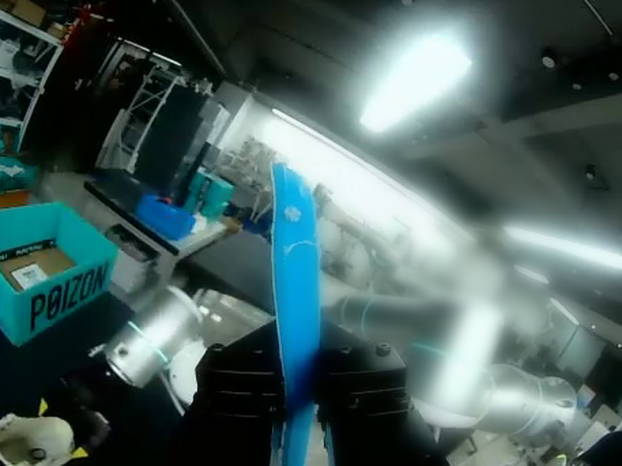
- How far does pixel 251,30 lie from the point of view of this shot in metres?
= 3.91
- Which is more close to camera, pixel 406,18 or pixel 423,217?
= pixel 406,18
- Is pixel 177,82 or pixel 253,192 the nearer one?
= pixel 177,82
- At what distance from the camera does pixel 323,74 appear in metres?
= 4.34
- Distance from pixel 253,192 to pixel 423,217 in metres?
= 3.61
